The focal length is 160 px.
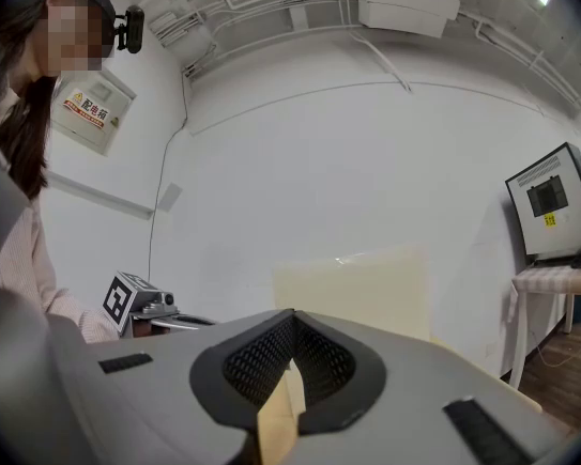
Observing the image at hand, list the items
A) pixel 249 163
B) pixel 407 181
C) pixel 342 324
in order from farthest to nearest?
pixel 249 163
pixel 407 181
pixel 342 324

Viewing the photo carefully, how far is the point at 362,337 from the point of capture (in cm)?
6.7

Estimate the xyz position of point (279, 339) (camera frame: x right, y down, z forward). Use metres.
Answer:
(-0.007, 0.063, 0.086)

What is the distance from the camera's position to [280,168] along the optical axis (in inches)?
29.79

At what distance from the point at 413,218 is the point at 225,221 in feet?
2.949

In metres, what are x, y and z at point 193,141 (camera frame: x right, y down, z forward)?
(-0.664, -0.610, 0.909)

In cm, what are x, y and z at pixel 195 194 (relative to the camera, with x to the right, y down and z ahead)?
(-55.6, -22.1, 85.1)

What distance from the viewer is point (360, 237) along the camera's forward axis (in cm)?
66.0

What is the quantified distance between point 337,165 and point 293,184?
0.228 m

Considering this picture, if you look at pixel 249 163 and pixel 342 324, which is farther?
pixel 249 163

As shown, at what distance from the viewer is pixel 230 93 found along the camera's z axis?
2.958ft

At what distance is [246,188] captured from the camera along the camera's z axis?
2.566 feet

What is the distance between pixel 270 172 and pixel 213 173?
1.141 ft

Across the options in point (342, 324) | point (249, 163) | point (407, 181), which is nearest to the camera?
point (342, 324)

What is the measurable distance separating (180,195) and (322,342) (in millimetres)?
1106

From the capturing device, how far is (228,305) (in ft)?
2.428

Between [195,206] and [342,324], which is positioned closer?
[342,324]

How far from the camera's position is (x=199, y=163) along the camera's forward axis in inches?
34.25

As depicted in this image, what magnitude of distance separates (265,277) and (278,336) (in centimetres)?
65.7

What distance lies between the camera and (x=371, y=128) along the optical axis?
2.254ft

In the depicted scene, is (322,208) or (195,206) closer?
(322,208)

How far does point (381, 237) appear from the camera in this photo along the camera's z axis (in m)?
0.642

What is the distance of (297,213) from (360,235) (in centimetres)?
29.0
